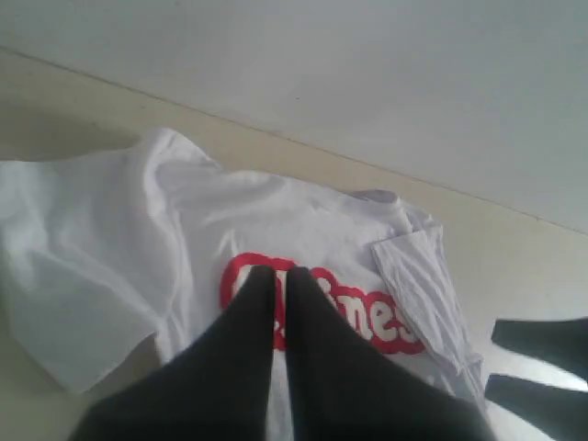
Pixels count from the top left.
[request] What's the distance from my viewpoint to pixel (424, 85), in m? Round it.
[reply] About 0.50m.
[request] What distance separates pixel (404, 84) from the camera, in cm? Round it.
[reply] 50cm, roughly.
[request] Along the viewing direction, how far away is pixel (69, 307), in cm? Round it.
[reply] It's 31cm away.
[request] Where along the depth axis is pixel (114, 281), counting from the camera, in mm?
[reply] It's 338mm away.
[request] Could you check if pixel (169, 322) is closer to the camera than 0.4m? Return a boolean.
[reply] True
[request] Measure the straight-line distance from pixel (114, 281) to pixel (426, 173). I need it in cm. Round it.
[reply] It comes to 51cm.
